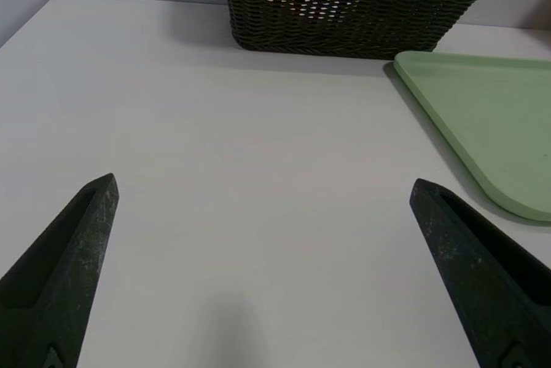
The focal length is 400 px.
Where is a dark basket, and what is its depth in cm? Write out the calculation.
Pixel: (349, 18)
Edge pixels: (230, 17), (459, 17)
Size in pixels = 459 - 230 = 229 px
Physical size ~ 24.4 cm
Depth = focal length * physical size / size in pixels = 400 * 24.4 / 229 = 42.6 cm
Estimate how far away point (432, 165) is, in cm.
30.9
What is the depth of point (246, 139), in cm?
31.8
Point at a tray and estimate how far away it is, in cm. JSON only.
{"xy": [528, 124], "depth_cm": 36.1}
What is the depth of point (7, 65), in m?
0.38
